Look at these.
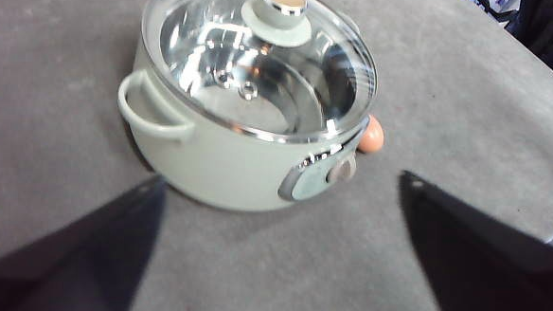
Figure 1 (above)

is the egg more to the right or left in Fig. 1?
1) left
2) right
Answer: 2) right
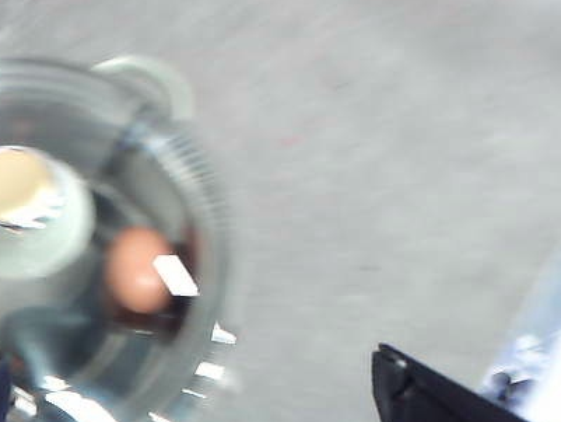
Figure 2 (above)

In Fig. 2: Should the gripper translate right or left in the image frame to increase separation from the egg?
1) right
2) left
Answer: 1) right
